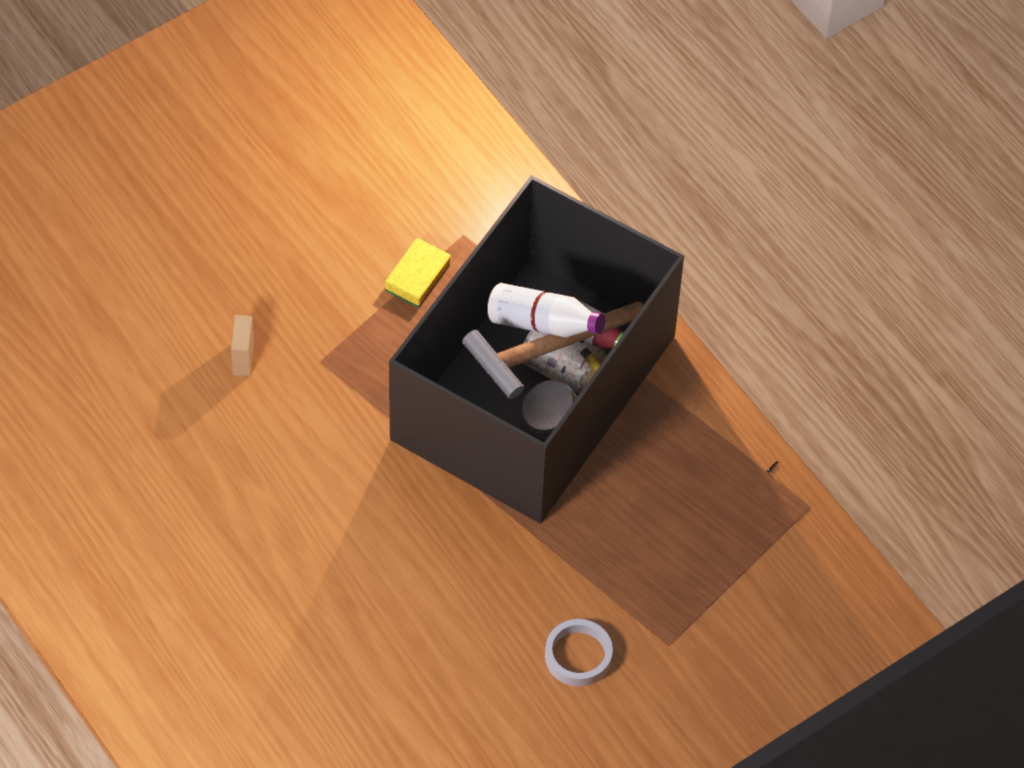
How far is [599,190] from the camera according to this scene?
6.359m

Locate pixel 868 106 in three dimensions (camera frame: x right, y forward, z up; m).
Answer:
(0.647, 6.467, 0.504)

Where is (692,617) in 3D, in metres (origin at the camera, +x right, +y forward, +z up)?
(0.257, 5.069, -0.332)

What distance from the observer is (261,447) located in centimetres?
520.0

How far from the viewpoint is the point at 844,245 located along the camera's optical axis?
630.9 cm

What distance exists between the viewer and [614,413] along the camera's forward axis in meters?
5.211

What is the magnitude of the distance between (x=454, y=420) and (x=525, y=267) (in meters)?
0.406

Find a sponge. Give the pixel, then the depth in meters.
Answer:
(417, 273), 5.327 meters

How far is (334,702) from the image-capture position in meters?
4.990

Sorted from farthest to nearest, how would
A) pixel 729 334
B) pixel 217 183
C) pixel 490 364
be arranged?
pixel 729 334
pixel 217 183
pixel 490 364

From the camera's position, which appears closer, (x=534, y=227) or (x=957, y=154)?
(x=534, y=227)

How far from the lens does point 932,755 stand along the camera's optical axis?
471.2cm

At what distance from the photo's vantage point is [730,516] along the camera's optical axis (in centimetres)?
515.5

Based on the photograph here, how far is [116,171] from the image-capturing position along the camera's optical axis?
5.447 metres

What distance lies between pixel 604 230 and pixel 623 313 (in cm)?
12.4

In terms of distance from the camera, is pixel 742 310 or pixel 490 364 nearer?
pixel 490 364

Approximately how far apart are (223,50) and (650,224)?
3.457ft

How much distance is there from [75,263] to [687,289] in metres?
1.316
